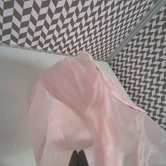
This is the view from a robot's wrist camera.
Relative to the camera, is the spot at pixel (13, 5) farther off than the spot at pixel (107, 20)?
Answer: no
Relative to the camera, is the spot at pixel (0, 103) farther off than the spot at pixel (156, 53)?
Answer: no
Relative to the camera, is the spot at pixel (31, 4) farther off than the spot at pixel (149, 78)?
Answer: no
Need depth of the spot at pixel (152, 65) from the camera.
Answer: 65.9 cm
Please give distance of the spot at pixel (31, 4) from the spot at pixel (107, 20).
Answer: 34.5 cm
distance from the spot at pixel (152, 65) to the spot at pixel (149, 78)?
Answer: 6.7 cm
